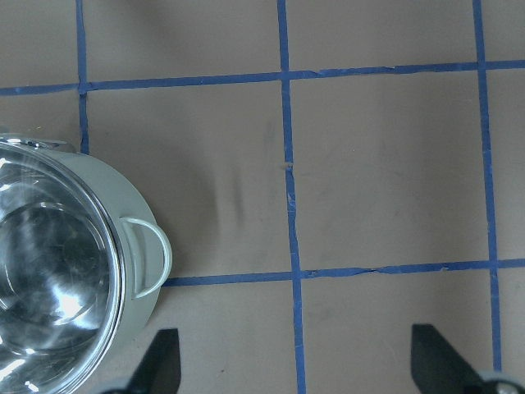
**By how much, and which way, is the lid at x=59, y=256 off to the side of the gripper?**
Left 23.4 cm

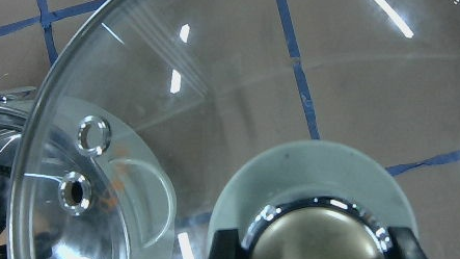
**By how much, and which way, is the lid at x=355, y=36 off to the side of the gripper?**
Right 6.5 cm

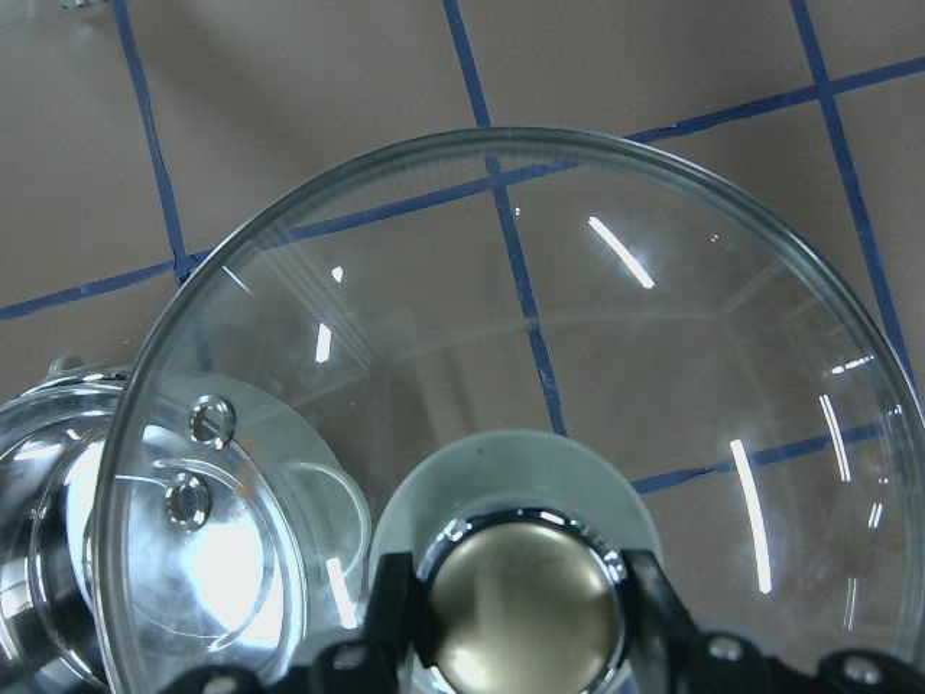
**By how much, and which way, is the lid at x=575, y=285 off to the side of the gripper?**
Right 6.4 cm

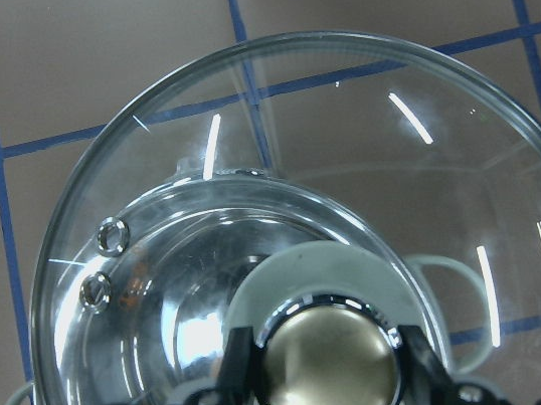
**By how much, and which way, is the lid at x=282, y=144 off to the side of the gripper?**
Left 1.9 cm

